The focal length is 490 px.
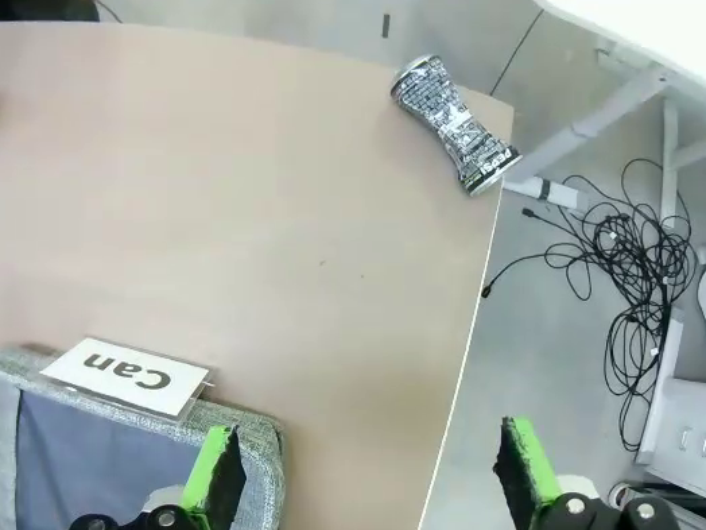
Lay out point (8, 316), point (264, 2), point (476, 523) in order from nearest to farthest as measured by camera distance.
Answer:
point (8, 316) → point (476, 523) → point (264, 2)

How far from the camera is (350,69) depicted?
39.9 centimetres

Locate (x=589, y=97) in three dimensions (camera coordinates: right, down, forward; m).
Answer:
(0.745, -0.541, 1.361)

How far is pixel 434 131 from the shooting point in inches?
14.68

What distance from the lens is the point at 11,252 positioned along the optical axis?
36.6 cm

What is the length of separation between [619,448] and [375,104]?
1.35m

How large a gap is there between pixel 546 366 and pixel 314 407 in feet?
3.53

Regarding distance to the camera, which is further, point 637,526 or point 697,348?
point 697,348

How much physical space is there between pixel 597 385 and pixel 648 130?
2.798 ft

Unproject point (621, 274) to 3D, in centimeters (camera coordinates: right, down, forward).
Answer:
(80.6, 1.9, 131.1)

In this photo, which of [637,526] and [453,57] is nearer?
[637,526]

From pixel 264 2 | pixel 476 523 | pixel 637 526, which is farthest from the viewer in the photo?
pixel 264 2

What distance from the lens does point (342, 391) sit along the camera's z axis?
372mm

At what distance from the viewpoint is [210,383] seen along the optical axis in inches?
14.33

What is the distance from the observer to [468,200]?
0.39m

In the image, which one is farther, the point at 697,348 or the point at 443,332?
the point at 697,348

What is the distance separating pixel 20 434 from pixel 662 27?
2.578ft

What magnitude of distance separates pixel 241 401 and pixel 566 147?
877 millimetres

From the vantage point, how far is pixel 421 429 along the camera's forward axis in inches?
14.64

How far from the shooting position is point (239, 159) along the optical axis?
0.39 m

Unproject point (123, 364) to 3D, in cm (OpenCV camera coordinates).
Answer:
(-17.5, 7.4, 33.7)

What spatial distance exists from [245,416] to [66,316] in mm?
180

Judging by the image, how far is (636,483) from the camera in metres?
1.23
